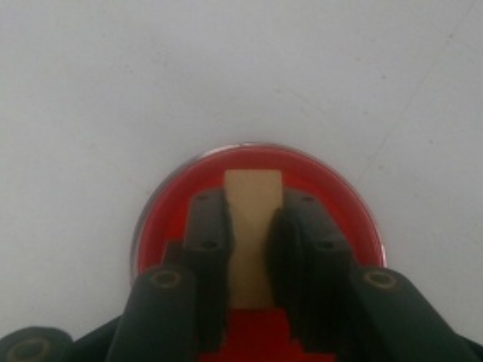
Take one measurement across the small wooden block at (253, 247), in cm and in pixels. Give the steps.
Real size ≈ 3.4 cm
Endpoints: (253, 170), (253, 308)
Apparent size = 308 - 170 = 138 px
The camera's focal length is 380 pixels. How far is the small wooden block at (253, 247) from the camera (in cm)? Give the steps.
Distance from the camera = focal length * real size / apparent size = 380 * 3.4 / 138 = 9.4 cm
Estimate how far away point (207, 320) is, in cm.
7.4
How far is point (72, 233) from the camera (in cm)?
13.0
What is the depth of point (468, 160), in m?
0.146
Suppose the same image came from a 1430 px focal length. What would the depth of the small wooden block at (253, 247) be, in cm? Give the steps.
Distance from the camera = focal length * real size / apparent size = 1430 * 3.4 / 138 = 35.2 cm
